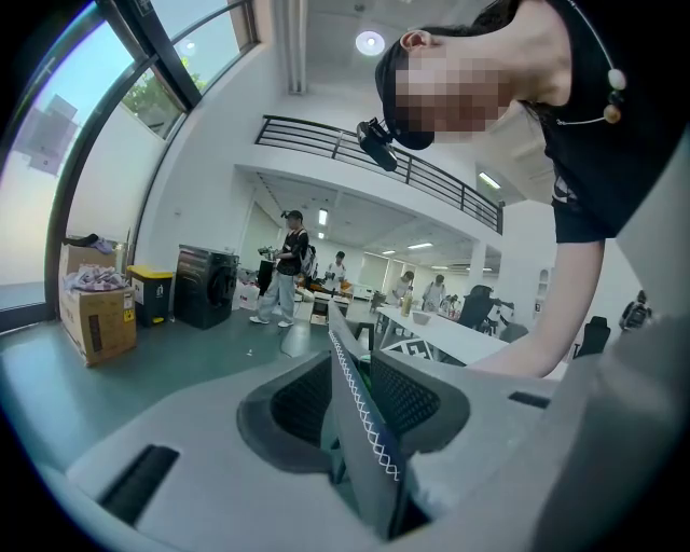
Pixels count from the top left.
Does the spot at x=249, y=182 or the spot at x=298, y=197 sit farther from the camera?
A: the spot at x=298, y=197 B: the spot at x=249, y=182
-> A
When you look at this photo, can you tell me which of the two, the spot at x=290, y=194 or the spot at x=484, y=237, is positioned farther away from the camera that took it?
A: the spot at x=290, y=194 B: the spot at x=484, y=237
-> A
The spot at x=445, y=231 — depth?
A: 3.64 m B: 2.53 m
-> A
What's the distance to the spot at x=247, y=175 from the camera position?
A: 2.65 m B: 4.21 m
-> A
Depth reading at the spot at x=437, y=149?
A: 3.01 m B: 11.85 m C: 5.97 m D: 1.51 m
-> A
